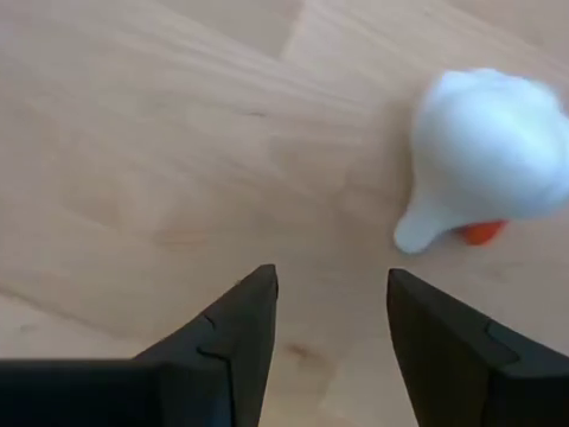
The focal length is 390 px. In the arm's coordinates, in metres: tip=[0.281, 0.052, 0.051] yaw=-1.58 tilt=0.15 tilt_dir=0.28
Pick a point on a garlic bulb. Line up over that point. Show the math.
Garlic bulb: pixel (497, 151)
Spot straight below the gripper: (330, 228)
Gap right in the picture ~ 0.045 m
Gap up in the picture ~ 0.035 m
Picture right, in the arm's axes = (cos(yaw), sin(yaw)) = (cos(-1.58), sin(-1.58)) = (-0.009, -1.000)
Picture up, in the arm's axes = (-sin(yaw), cos(yaw)) = (1.000, -0.009)
Move = gap right * picture right + gap up * picture up = 0.045 * (-0.009, -1.000) + 0.035 * (1.000, -0.009) = (0.035, -0.045) m
Target = tip + move = (0.281, 0.052) + (0.035, -0.045) = (0.316, 0.007) m
Length of the move = sqrt(0.035**2 + (-0.045)**2) = 0.057 m
Lined up before moving (within 0.02 m)? 0.057 >= 0.02, so no
